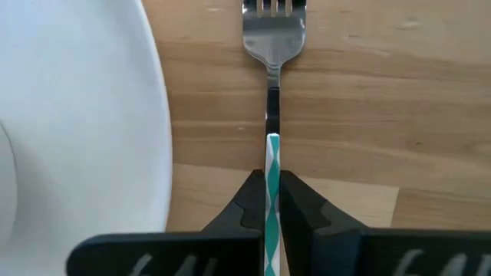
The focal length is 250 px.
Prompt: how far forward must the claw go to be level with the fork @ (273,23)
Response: 8 mm.

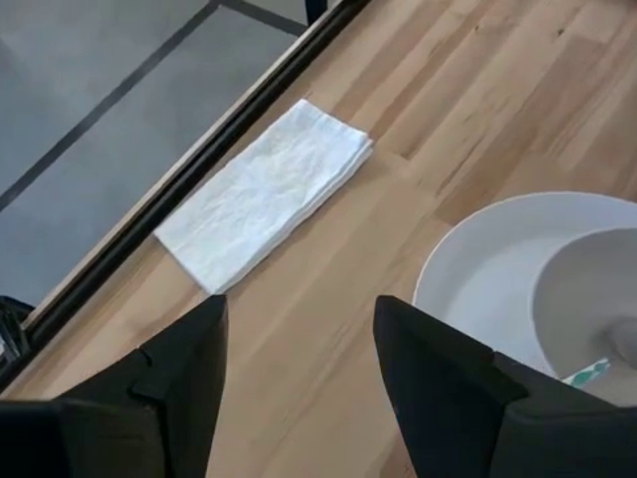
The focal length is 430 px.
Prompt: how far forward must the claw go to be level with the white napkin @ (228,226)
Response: 342 mm.

